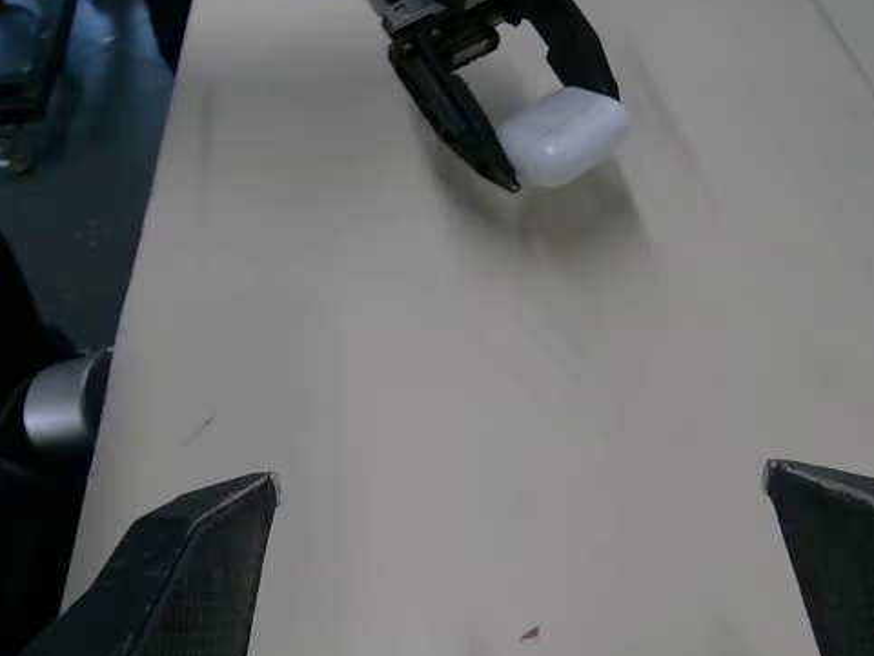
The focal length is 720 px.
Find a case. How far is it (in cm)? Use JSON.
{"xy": [569, 133], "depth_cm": 28.0}
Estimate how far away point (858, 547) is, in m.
0.080
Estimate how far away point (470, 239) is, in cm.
31.9
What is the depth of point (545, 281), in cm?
30.7
